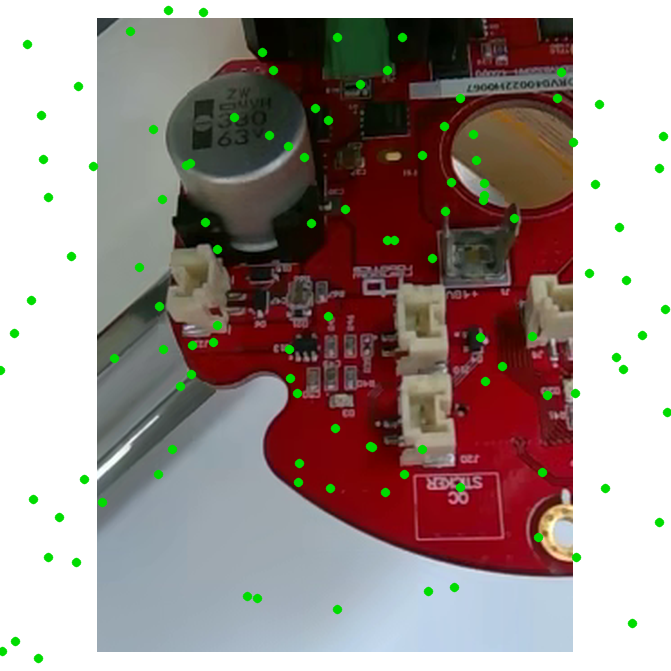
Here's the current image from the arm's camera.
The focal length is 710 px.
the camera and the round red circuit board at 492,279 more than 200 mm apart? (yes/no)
no
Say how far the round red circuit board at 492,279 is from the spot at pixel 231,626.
149 mm
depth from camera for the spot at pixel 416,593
198 mm
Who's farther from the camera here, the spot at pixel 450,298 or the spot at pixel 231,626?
the spot at pixel 231,626
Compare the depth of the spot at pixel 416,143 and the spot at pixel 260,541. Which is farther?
the spot at pixel 260,541
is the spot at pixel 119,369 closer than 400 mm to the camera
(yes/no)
yes
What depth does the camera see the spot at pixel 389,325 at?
99 mm
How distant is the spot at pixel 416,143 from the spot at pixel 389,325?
31 mm
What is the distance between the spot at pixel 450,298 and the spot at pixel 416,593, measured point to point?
127 mm
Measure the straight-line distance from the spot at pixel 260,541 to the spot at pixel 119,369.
66 mm
